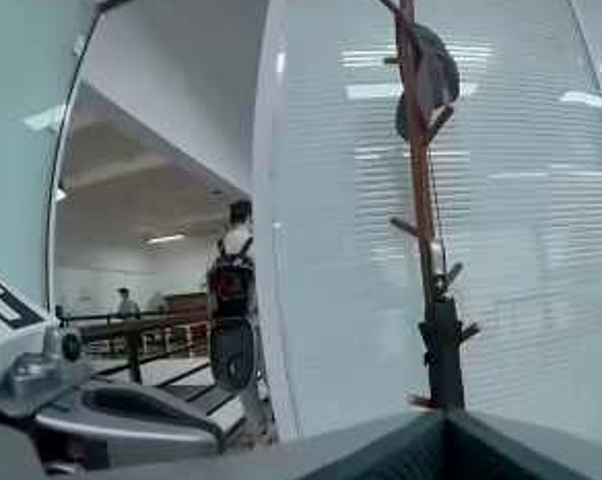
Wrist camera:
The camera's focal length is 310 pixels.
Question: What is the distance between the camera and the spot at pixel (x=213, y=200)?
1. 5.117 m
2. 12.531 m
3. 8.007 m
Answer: 1.

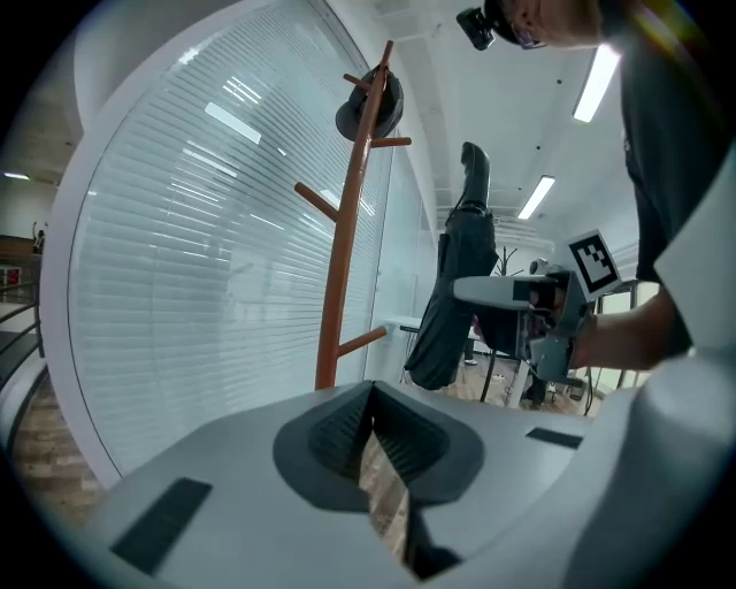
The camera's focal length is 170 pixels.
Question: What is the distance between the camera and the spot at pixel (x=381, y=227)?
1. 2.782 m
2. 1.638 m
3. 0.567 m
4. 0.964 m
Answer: 4.

